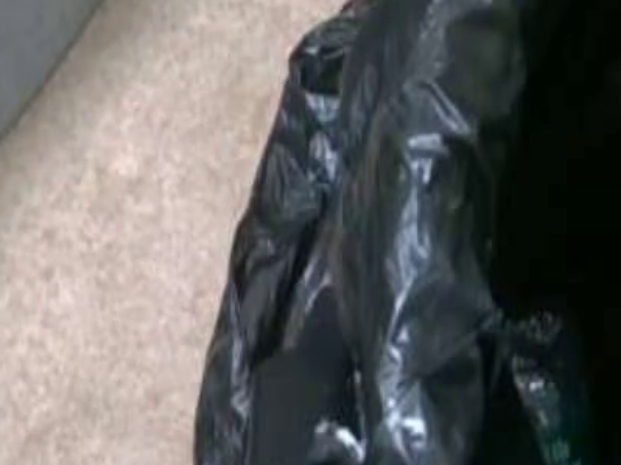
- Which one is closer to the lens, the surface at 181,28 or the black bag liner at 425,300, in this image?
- the black bag liner at 425,300
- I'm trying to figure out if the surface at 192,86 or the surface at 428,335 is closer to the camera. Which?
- the surface at 428,335
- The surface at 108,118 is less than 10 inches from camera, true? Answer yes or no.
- no
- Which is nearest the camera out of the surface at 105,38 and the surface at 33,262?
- the surface at 33,262
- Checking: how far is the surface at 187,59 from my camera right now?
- about 24.0 inches
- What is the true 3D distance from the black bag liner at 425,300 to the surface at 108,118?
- about 20.3 inches
